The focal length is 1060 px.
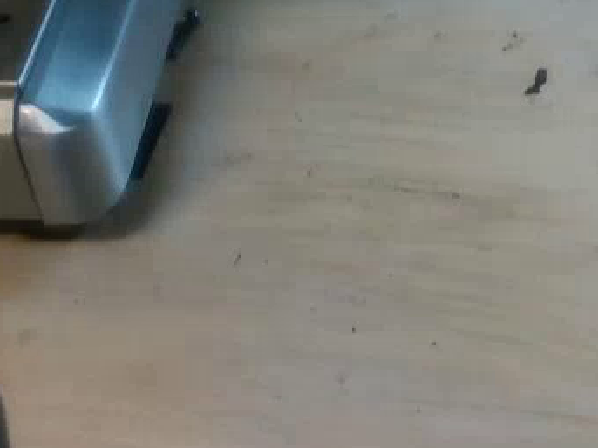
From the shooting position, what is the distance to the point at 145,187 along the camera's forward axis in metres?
0.386

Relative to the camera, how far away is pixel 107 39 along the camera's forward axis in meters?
0.355

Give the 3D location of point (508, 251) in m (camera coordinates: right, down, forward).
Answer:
(0.068, 0.009, 0.342)

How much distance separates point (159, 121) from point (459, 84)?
113 mm

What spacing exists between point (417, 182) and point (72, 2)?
13.2 centimetres

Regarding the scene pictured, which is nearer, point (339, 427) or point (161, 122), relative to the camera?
point (339, 427)

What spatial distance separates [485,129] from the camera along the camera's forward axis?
1.227 feet

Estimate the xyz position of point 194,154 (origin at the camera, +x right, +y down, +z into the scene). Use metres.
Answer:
(-0.038, -0.026, 0.392)

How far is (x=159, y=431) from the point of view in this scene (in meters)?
0.327

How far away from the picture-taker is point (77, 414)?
0.337m

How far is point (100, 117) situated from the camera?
342mm

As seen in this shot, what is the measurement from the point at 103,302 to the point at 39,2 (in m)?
0.103

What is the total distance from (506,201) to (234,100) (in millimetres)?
114

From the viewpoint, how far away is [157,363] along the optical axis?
1.121 feet

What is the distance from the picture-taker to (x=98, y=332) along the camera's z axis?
0.353 meters

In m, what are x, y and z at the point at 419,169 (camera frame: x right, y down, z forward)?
(0.042, -0.019, 0.369)

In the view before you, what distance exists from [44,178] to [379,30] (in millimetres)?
146

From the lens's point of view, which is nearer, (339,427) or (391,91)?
(339,427)

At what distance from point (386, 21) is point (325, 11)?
0.026 metres

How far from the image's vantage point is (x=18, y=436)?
1.102ft
